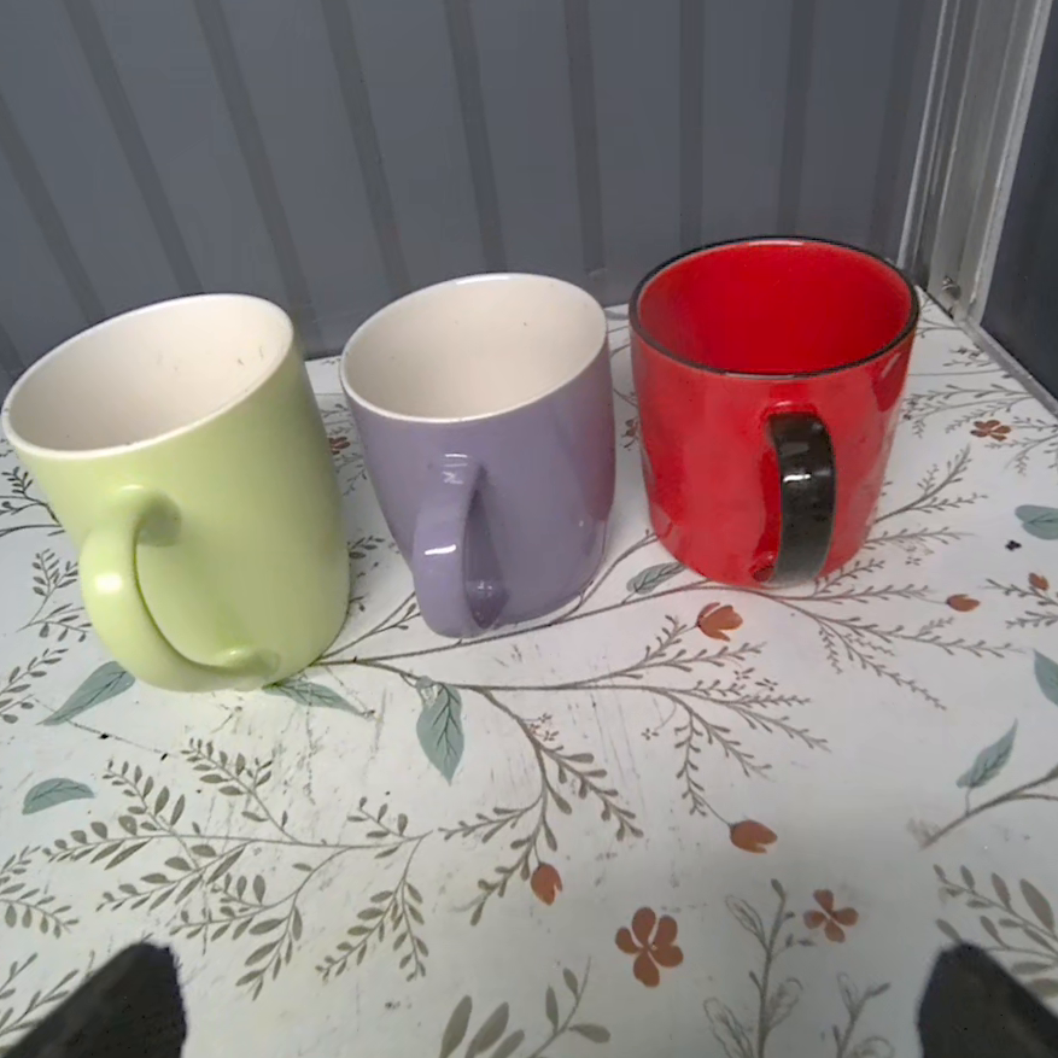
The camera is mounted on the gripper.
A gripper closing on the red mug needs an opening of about 8 centimetres.
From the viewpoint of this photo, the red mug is 30 centimetres away.
